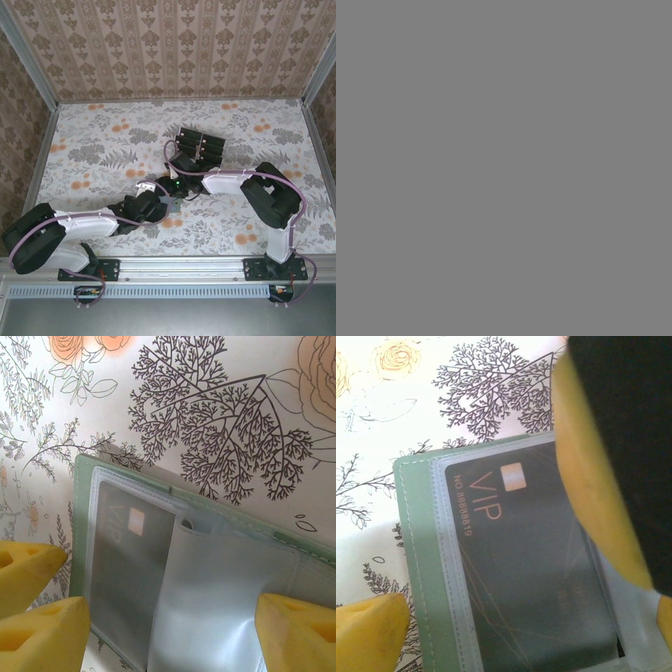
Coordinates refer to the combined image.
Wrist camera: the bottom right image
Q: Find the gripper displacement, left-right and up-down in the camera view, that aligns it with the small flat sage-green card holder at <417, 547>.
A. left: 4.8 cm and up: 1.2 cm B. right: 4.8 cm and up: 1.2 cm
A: A
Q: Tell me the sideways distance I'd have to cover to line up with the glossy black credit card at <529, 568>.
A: Left: 0.5 cm.
